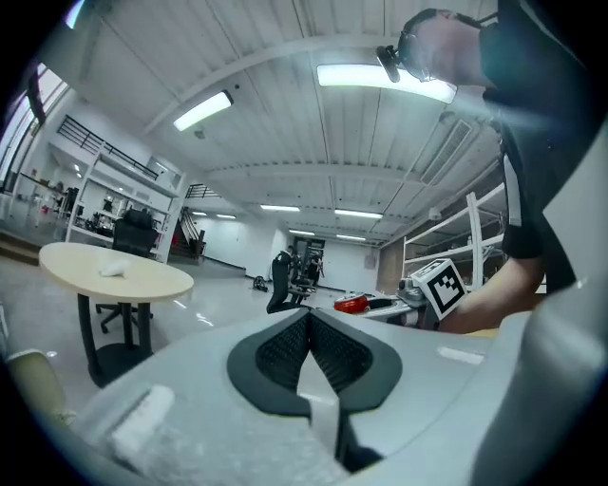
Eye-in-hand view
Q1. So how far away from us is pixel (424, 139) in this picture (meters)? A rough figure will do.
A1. 1.39 meters

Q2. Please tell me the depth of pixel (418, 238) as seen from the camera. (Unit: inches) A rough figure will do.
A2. 92 inches

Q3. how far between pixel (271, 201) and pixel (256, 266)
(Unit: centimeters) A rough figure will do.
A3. 238 centimeters

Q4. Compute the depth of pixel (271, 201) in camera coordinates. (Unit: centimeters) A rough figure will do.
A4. 462 centimeters

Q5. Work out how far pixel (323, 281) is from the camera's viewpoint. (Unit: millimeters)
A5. 5534 millimeters

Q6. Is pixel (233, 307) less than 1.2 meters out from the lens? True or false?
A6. false

